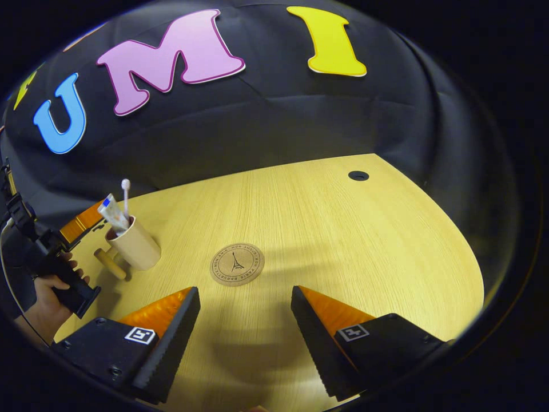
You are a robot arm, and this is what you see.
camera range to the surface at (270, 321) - 19.2 cm
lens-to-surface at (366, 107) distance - 41.5 cm
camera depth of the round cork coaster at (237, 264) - 28.0 cm
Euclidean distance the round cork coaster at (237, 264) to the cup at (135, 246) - 19.2 cm
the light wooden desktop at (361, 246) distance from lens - 27.0 cm
